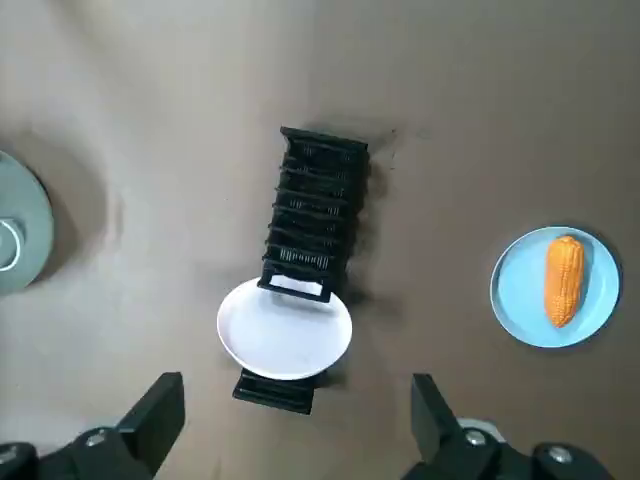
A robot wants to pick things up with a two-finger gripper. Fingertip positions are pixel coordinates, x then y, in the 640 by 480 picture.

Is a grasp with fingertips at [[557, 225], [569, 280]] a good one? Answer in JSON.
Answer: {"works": false, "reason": "finger_hits_object"}

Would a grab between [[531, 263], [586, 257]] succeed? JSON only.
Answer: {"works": true}

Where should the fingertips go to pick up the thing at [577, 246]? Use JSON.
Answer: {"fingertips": [[529, 277], [588, 277]]}

